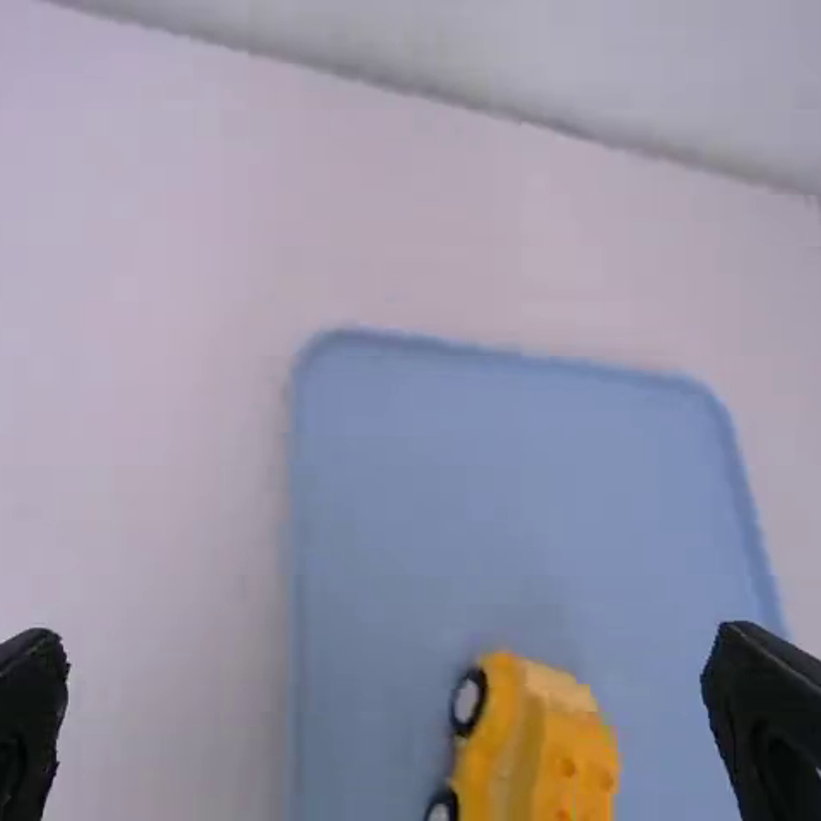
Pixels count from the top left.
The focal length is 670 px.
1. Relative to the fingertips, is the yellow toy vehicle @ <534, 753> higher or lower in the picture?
Lower
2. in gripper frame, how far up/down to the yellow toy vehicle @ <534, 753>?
Down 0.144 m
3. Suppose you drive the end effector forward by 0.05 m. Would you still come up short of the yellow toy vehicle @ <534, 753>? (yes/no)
Yes
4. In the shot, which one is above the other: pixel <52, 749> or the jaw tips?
The jaw tips
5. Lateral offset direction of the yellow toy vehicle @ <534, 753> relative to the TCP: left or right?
Right
